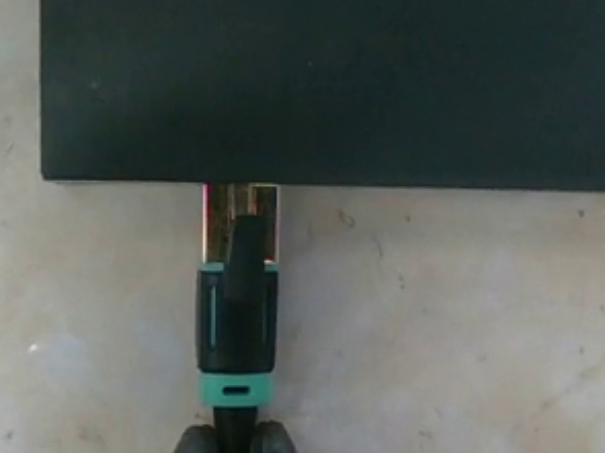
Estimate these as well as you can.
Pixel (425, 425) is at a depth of 15.6 cm.
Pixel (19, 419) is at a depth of 14.3 cm.
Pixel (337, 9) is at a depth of 12.7 cm.
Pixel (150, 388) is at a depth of 14.7 cm.
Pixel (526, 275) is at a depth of 15.9 cm.
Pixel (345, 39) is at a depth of 12.8 cm.
